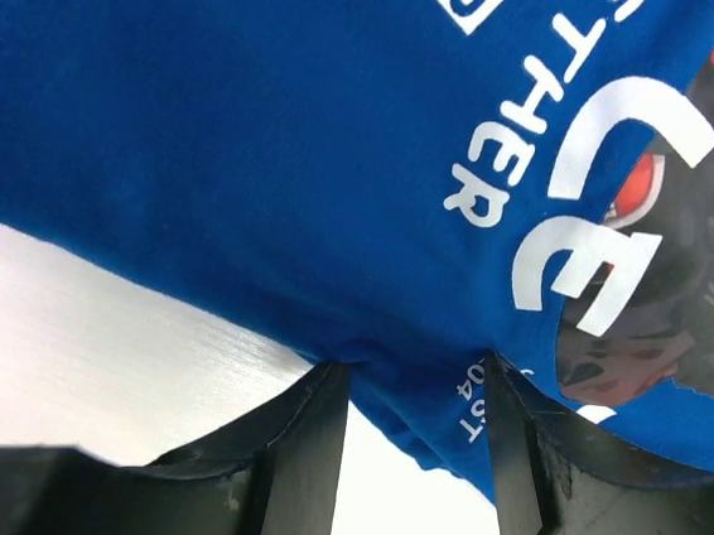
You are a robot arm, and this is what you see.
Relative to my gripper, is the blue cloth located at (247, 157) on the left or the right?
Left
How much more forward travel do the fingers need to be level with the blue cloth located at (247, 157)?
1.4 cm
